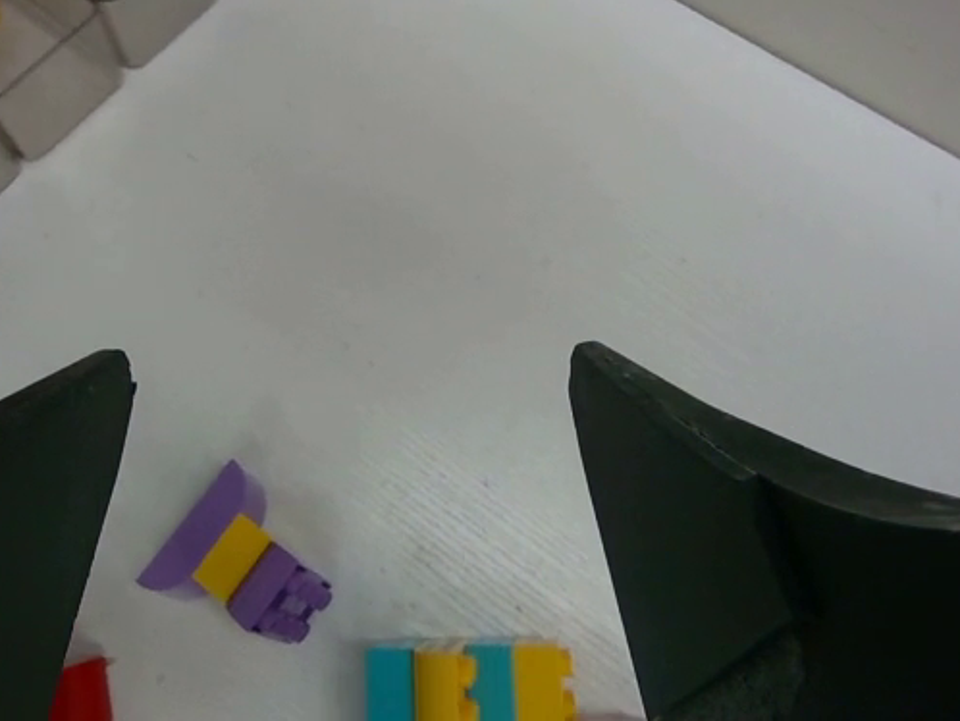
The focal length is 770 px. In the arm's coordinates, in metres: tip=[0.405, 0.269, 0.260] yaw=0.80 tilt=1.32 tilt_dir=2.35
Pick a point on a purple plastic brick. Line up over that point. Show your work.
Purple plastic brick: at (232, 494)
Going straight down, the gripper lands at: (335, 516)
Offset right in the image: about -0.044 m
Offset up in the image: about 0.006 m
Image right, in the arm's axes = (cos(yaw), sin(yaw)) = (cos(0.80), sin(0.80)) = (0.697, 0.717)
Image up, in the arm's axes = (-sin(yaw), cos(yaw)) = (-0.717, 0.697)
Move = offset right * image right + offset up * image up = -0.044 * (0.697, 0.717) + 0.006 * (-0.717, 0.697) = (-0.035, -0.027) m
Target = tip + move = (0.405, 0.269) + (-0.035, -0.027) = (0.370, 0.242) m
Length of the move = sqrt((-0.035)^2 + (-0.027)^2) = 0.044 m
Already lined up (within 0.02 m)? 0.044 >= 0.02, so no
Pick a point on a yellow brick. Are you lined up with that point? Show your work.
Yellow brick: at (241, 546)
Going straight down, the gripper lands at: (335, 516)
Offset right in the image: about -0.038 m
Offset up in the image: about -0.016 m
Image right, in the arm's axes = (cos(yaw), sin(yaw)) = (cos(0.80), sin(0.80)) = (0.697, 0.717)
Image up, in the arm's axes = (-sin(yaw), cos(yaw)) = (-0.717, 0.697)
Move = offset right * image right + offset up * image up = -0.038 * (0.697, 0.717) + (-0.016) * (-0.717, 0.697) = (-0.015, -0.038) m
Target = tip + move = (0.405, 0.269) + (-0.015, -0.038) = (0.390, 0.231) m
Length of the move = sqrt((-0.015)^2 + (-0.038)^2) = 0.041 m
Lined up (within 0.02 m)? 0.041 >= 0.02, so no
